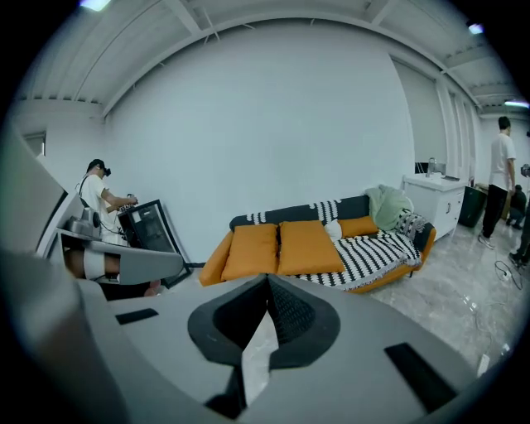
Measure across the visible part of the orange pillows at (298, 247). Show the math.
Actual size ≈ 37.2 cm
Edge pixels: (279, 249), (334, 246)
Size in the image = √((334 − 279)² + (249 − 246)²) = 55 px
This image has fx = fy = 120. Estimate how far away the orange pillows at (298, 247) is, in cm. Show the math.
Distance = focal length × actual size ÷ size in the image = 120 × 37.2 ÷ 55 = 81.2 cm
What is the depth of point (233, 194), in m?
1.179
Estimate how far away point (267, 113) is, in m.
0.935
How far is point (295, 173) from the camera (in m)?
1.082
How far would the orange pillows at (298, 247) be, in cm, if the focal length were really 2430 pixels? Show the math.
Distance = focal length × actual size ÷ size in the image = 2430 × 37.2 ÷ 55 = 1643.6 cm
